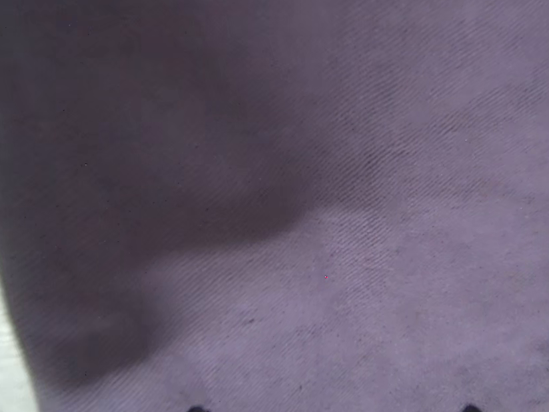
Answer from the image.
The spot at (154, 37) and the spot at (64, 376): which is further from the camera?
the spot at (64, 376)

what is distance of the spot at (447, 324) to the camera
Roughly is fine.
approximately 6 in

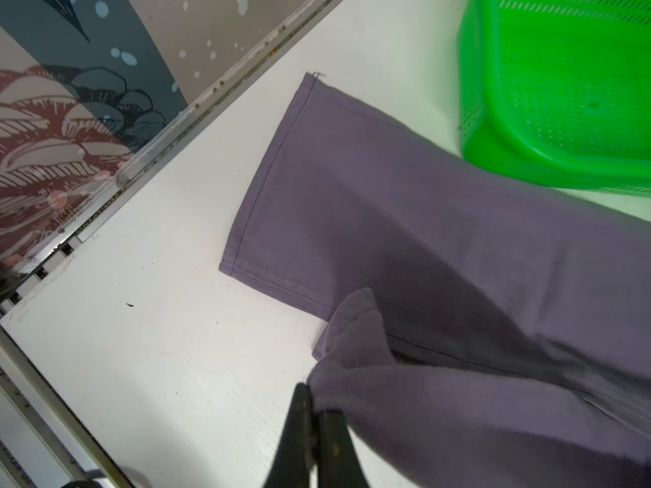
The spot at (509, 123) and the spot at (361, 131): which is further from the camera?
the spot at (361, 131)

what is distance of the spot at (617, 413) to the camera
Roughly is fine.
approximately 9 in

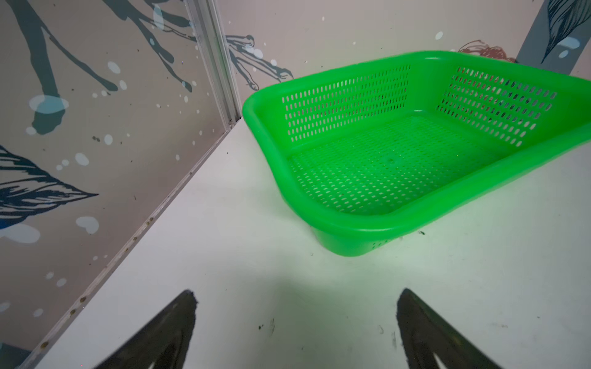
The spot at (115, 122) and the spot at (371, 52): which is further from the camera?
the spot at (371, 52)

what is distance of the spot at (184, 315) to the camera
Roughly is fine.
approximately 3 in

